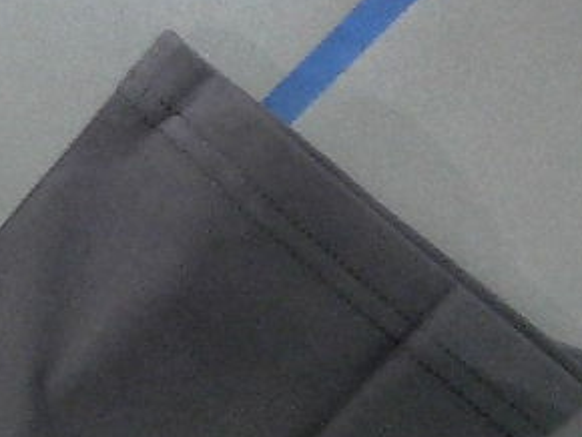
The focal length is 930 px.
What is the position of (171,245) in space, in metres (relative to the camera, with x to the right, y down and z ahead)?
(-0.032, 0.007, 0.247)

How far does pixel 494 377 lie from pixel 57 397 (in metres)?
0.114

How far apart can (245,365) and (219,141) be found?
60 mm

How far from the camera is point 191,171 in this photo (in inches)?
9.78

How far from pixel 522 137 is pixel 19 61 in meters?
0.136

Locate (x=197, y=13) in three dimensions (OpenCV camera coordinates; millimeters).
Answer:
(-25, -55, 252)

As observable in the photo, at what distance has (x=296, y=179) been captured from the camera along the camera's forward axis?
24.5 cm

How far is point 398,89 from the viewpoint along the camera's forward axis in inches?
9.69

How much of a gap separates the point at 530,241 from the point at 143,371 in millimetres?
104

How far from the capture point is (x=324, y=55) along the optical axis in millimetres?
249

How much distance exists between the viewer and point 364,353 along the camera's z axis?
239 mm

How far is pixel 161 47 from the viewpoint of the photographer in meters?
0.252

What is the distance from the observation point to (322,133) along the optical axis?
24.7 centimetres

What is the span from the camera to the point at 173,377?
0.243 m

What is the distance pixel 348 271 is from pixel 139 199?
0.194 ft

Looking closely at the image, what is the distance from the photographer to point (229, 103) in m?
0.249

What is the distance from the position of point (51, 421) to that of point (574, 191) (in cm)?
14.7

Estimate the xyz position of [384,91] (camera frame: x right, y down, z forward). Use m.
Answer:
(0.023, -0.032, 0.246)
